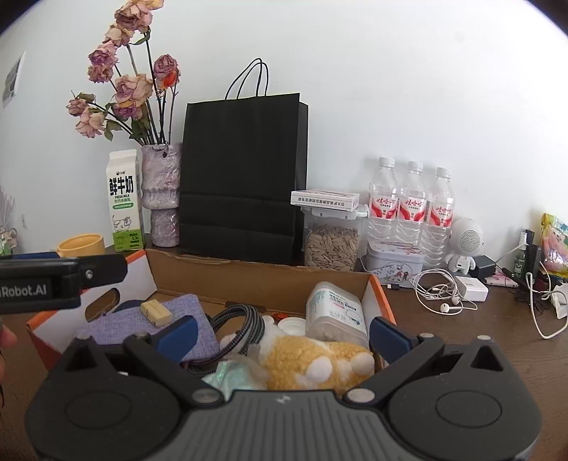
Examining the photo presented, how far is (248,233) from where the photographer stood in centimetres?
50.8

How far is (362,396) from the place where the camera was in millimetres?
56

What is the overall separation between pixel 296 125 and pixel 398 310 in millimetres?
348

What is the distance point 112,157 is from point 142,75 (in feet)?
0.669

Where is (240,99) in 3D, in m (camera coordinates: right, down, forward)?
(-0.086, -0.302, 0.441)

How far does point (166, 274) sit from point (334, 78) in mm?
509

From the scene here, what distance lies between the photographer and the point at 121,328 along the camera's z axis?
0.726 feet

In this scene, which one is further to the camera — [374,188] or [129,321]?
[374,188]

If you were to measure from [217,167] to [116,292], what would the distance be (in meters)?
0.307

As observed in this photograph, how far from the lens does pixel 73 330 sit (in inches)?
8.28

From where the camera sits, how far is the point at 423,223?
0.486 m

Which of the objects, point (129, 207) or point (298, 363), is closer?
point (298, 363)

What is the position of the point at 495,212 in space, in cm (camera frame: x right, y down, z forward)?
(49.4, -10.3, 46.7)

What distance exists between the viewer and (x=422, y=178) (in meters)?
0.476

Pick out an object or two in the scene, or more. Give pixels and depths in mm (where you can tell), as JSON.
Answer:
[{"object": "squashy yellow plush toy", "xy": [312, 358], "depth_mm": 174}, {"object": "cardboard box", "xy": [256, 275], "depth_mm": 341}, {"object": "soft lilac pouch", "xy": [142, 326]}]

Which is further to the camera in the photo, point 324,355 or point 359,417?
point 324,355

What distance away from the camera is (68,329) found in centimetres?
20.2

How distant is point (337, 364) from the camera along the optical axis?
0.190 m
